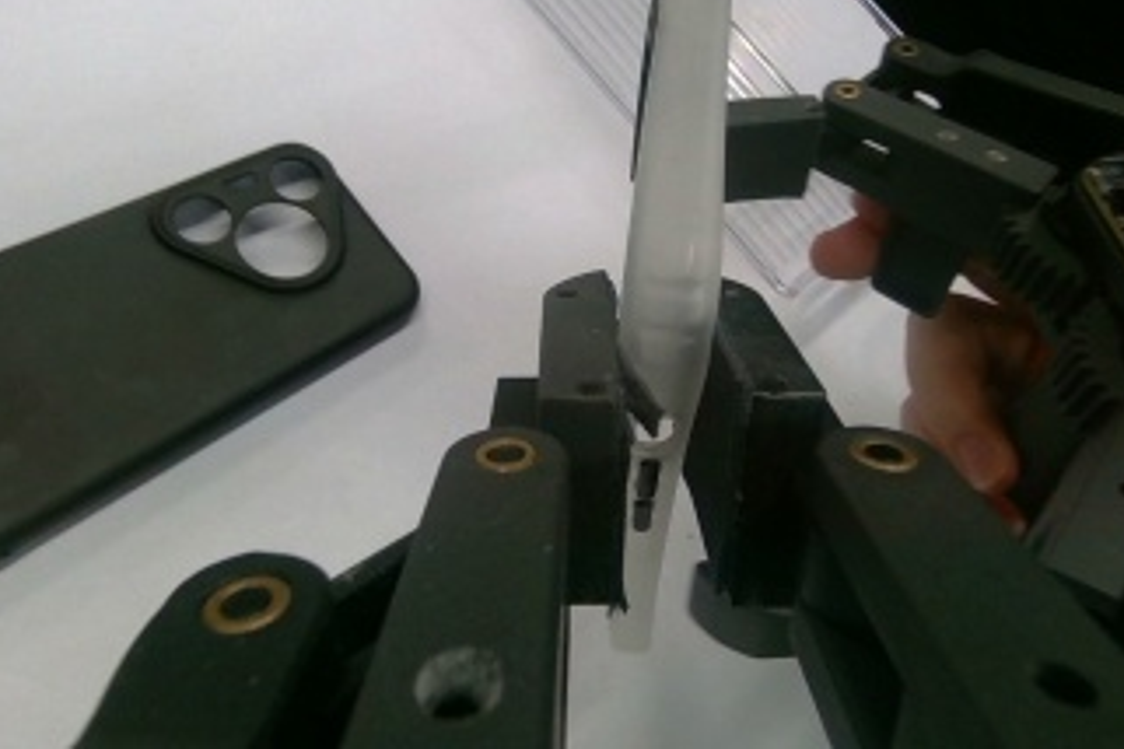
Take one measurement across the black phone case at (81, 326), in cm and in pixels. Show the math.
Physical size ~ 7.7 cm
Endpoints: (35, 240), (159, 468)
Size in the image = sqrt((159 - 35)**2 + (468 - 240)**2) = 260 px
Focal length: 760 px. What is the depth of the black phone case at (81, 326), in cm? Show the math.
Distance = focal length * physical size / size in the image = 760 * 7.7 / 260 = 22.5 cm
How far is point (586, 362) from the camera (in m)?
0.09
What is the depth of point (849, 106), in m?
0.16
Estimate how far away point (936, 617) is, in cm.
5.2
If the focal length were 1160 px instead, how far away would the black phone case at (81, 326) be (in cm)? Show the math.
Distance = focal length * physical size / size in the image = 1160 * 7.7 / 260 = 34.4 cm
